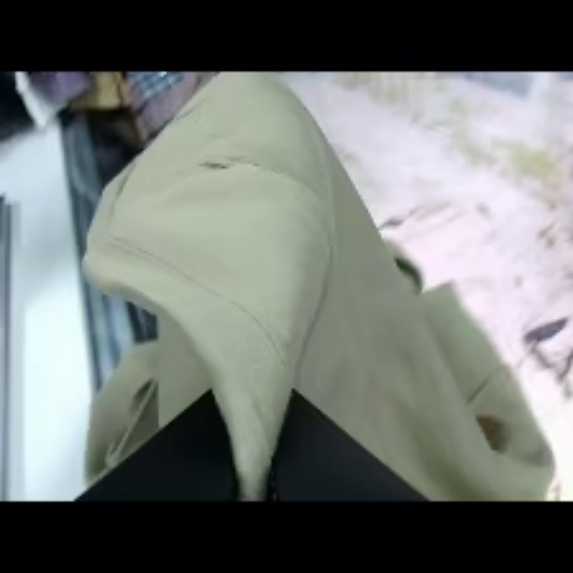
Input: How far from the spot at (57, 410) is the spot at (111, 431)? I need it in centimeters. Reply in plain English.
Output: 6.6cm or so.
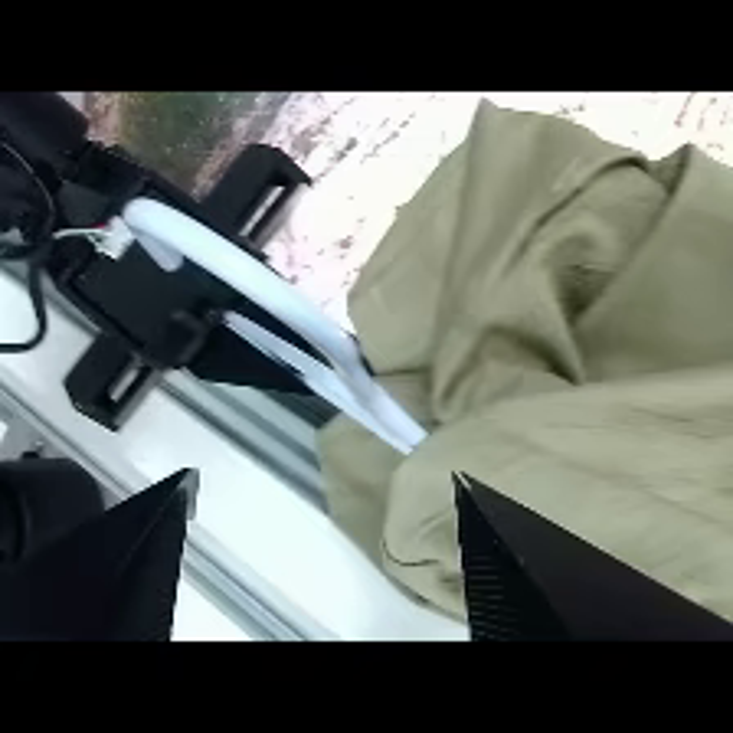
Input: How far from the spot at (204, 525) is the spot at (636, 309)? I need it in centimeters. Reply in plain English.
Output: 32.8cm or so.
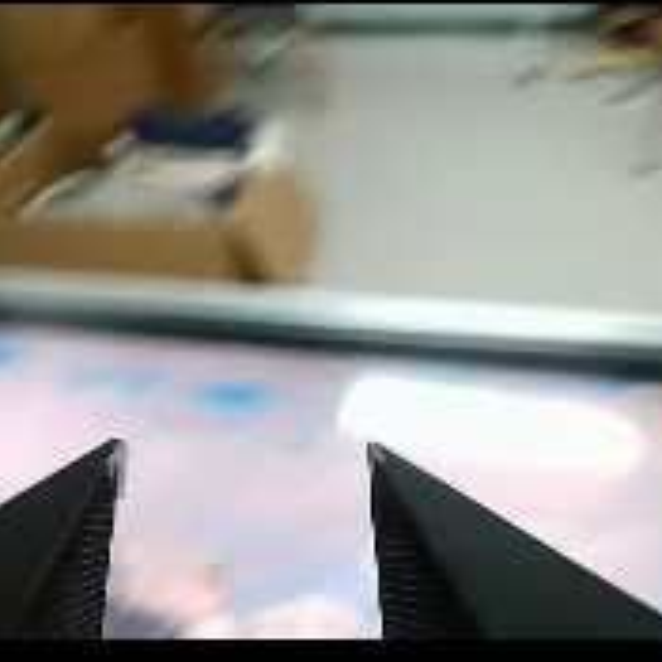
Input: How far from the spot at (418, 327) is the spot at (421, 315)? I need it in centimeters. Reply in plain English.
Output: 2.0cm or so.
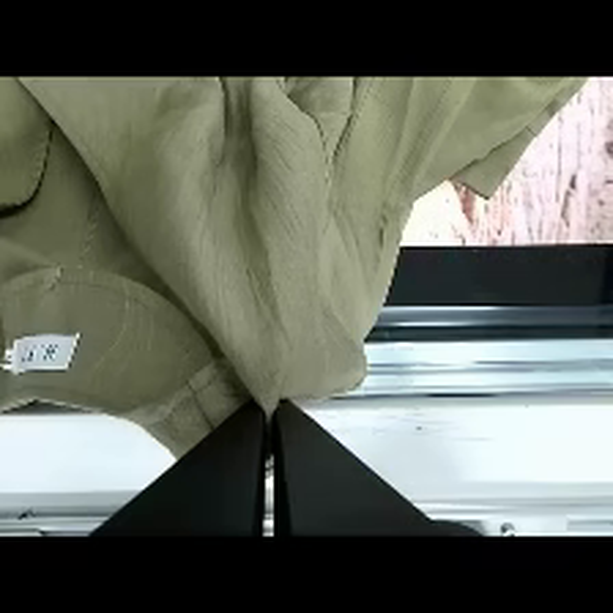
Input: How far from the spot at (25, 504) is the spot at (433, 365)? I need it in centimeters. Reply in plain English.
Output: 31.1cm or so.
